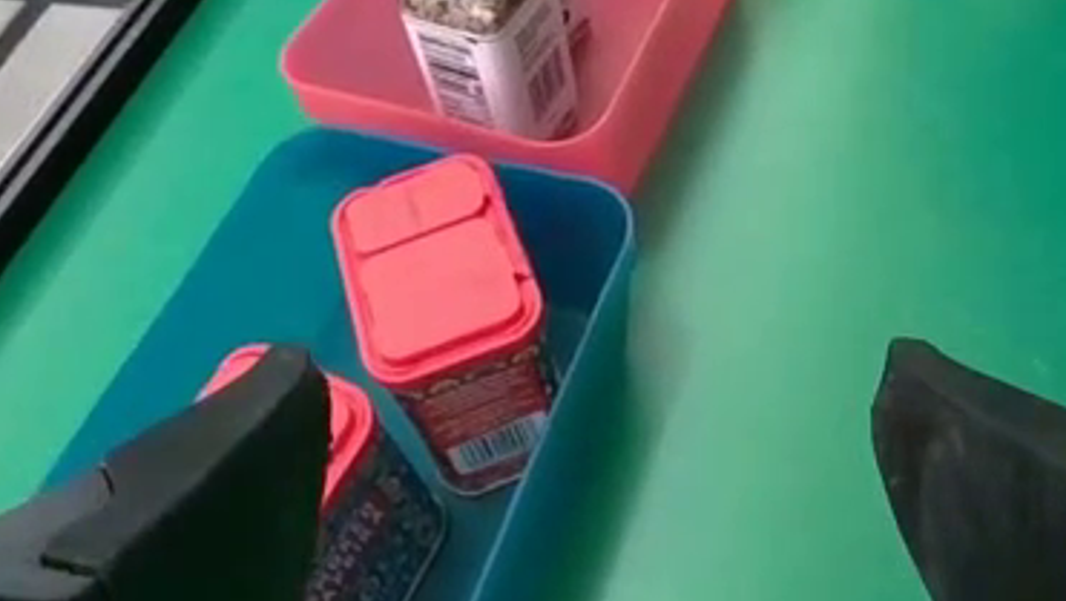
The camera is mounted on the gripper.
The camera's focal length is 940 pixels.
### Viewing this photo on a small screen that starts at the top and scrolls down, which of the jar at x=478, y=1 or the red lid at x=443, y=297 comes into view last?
The red lid

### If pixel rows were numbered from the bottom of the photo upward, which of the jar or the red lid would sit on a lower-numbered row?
The red lid

